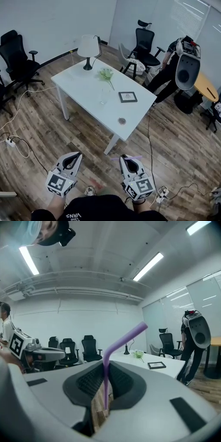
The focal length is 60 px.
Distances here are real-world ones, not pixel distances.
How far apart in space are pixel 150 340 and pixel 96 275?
3.88 meters

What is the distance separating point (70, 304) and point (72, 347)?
1.72 m

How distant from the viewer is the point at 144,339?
3284 mm

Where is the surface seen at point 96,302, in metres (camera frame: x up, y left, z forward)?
(1.320, 0.601, 2.713)

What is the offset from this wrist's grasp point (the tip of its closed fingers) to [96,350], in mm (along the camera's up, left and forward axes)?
(-703, 534, 2354)

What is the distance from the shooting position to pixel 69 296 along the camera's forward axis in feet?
7.55

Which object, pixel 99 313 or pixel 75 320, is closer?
pixel 75 320

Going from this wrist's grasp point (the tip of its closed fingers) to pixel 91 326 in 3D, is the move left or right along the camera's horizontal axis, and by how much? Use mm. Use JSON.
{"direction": "left", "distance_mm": 746}

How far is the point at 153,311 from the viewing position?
2646 millimetres

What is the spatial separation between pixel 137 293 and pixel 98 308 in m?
2.59

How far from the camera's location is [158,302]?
2346 millimetres

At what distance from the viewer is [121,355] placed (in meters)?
1.00

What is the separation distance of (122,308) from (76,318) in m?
2.12

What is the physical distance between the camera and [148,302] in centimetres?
282.2

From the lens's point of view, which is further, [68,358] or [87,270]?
[87,270]

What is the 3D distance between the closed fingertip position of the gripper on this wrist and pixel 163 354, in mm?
1586

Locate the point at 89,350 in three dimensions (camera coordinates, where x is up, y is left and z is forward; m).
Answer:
(-0.668, 0.722, 2.202)

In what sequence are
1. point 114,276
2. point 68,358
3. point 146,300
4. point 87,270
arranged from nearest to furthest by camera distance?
point 68,358, point 87,270, point 114,276, point 146,300

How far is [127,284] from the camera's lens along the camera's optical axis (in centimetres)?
264.5

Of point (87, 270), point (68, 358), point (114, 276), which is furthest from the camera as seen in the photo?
point (114, 276)

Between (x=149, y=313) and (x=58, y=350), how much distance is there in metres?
3.52

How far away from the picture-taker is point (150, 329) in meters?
2.89

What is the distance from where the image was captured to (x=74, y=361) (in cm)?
157.9

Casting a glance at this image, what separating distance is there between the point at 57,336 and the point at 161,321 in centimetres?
413.5

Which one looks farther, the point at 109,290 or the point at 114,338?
the point at 114,338

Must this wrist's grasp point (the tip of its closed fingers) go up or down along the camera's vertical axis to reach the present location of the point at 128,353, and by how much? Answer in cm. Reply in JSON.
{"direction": "down", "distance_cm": 30.6}

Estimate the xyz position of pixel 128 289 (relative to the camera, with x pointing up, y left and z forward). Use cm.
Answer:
(233.7, -102.3, 323.4)
